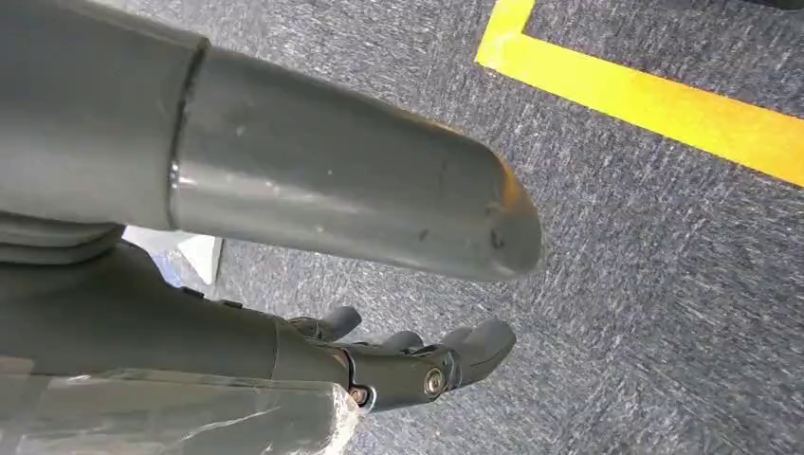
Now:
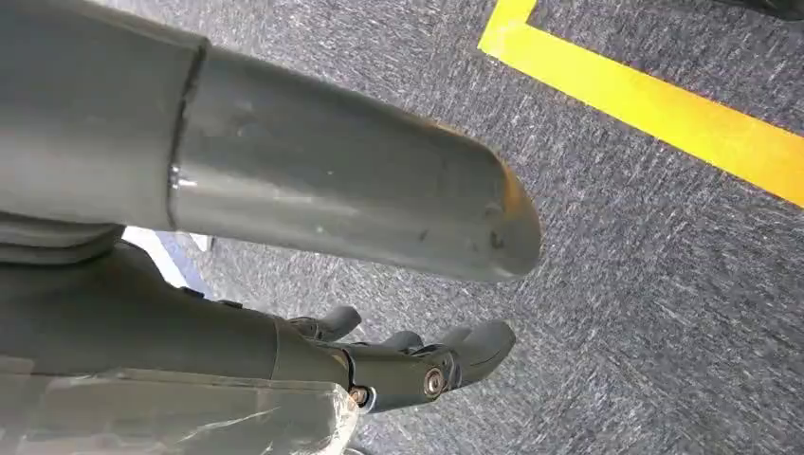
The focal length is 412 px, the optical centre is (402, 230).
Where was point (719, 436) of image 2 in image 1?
[763, 441]
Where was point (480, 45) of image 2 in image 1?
[477, 59]
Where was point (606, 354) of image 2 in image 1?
[633, 361]
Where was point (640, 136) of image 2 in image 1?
[648, 136]
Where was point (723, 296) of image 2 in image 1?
[751, 292]
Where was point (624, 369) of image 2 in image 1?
[653, 375]
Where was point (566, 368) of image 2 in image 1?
[592, 379]
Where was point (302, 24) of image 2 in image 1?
[296, 51]
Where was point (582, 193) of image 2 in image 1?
[593, 198]
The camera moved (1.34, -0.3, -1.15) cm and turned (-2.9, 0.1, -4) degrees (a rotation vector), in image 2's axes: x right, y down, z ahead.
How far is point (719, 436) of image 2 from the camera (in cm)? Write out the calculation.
In image 1: (763, 441)
Lens distortion: small
With the camera's turn undone = (763, 441) rotated by (2.9, -0.1, 4) degrees = (738, 439)
Disparity in x = 738 - 719 = 19 px
Pixels from centre = 738 - 402 = 336 px
Depth = (focal length * move right - pixels from centre * move ahead) / disparity = (412 * 1.34 - 336 * (-1.15)) / 19 = (552.08 - (-386.4)) / 19 = 938.48 / 19 = 49.4 cm
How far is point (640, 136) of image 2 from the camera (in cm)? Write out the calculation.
In image 1: (648, 136)
Lens distortion: small
With the camera's turn undone = (648, 136) rotated by (2.9, -0.1, 4) degrees = (657, 132)
Disparity in x = 657 - 640 = 17 px
Pixels from centre = 657 - 402 = 255 px
Depth = (focal length * move right - pixels from centre * move ahead) / disparity = (412 * 1.34 - 255 * (-1.15)) / 17 = (552.08 - (-293.25)) / 17 = 845.33 / 17 = 49.7 cm
